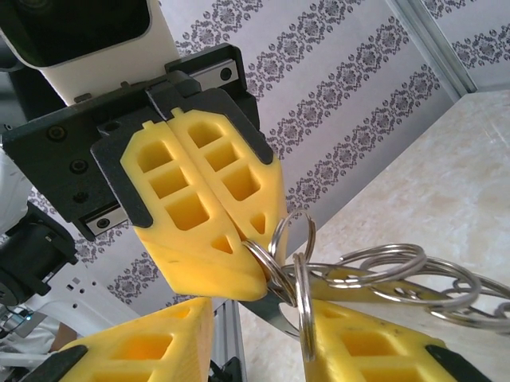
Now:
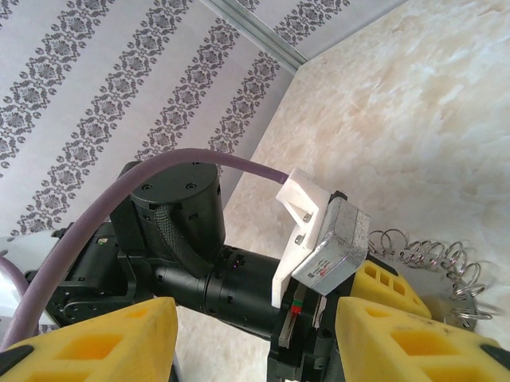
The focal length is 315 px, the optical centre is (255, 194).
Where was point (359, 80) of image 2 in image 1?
out of view
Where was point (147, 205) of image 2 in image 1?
moved
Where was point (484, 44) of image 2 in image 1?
out of view
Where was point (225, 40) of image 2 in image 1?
[390, 43]
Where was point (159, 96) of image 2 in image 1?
[302, 87]
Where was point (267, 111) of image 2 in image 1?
[407, 133]
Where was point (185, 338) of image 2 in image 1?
[256, 340]
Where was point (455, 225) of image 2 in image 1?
out of view
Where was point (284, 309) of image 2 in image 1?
moved
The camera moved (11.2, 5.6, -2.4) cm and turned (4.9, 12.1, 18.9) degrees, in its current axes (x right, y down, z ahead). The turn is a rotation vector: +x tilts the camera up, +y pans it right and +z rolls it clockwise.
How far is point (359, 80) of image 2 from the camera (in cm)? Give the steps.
Same point in image 1: out of view, so can't triangulate
Depth: about 49.9 cm
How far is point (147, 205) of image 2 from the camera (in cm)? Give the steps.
Same point in image 1: it moved, so can't triangulate
Depth: about 17.7 cm
